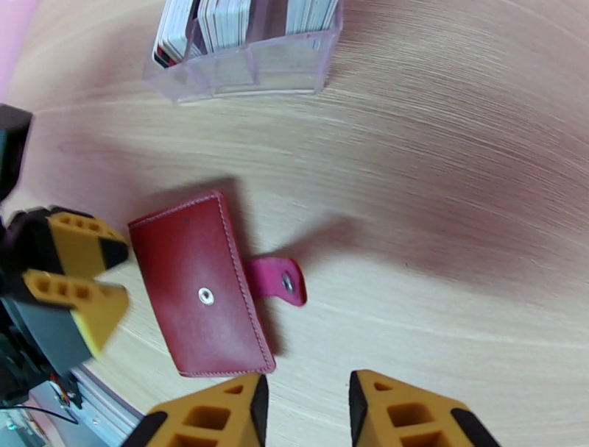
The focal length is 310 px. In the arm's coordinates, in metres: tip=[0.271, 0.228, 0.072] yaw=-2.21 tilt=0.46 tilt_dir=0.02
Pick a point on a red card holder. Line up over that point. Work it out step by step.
Red card holder: at (198, 295)
Going straight down, the gripper lands at: (348, 312)
Offset right in the image ≈ -0.080 m
Offset up in the image ≈ 0.005 m
Image right, in the arm's axes = (cos(yaw), sin(yaw)) = (cos(-2.21), sin(-2.21)) = (-0.597, -0.803)
Image up, in the arm's axes = (-sin(yaw), cos(yaw)) = (0.803, -0.597)
Move = offset right · image right + offset up · image up = -0.080 · (-0.597, -0.803) + 0.005 · (0.803, -0.597) = (0.052, 0.061) m
Target = tip + move = (0.271, 0.228) + (0.052, 0.061) = (0.323, 0.289) m
Distance to move = √(0.052² + 0.061²) = 0.080 m
Lined up already (within 0.02 m)? 0.080 ≥ 0.02, so no
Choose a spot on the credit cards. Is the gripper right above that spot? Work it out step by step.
Credit cards: at (221, 15)
Going straight down, the gripper lands at: (348, 312)
Offset right in the image ≈ -0.030 m
Offset up in the image ≈ 0.124 m
Image right, in the arm's axes = (cos(yaw), sin(yaw)) = (cos(-2.21), sin(-2.21)) = (-0.597, -0.803)
Image up, in the arm's axes = (-sin(yaw), cos(yaw)) = (0.803, -0.597)
Move = offset right · image right + offset up · image up = -0.030 · (-0.597, -0.803) + 0.124 · (0.803, -0.597) = (0.117, -0.050) m
Target = tip + move = (0.271, 0.228) + (0.117, -0.050) = (0.388, 0.178) m
Distance to move = √(0.117² + (-0.050)²) = 0.127 m
Lined up (within 0.02 m)? 0.127 ≥ 0.02, so no
